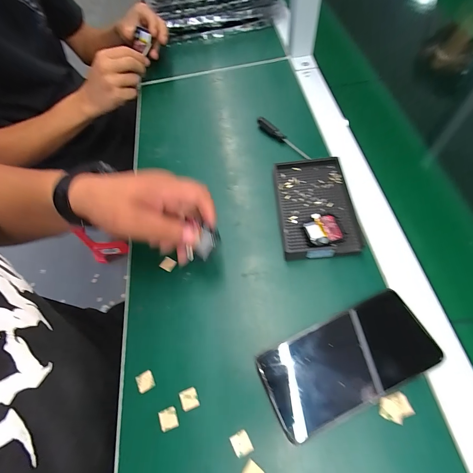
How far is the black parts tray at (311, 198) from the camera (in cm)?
33.9
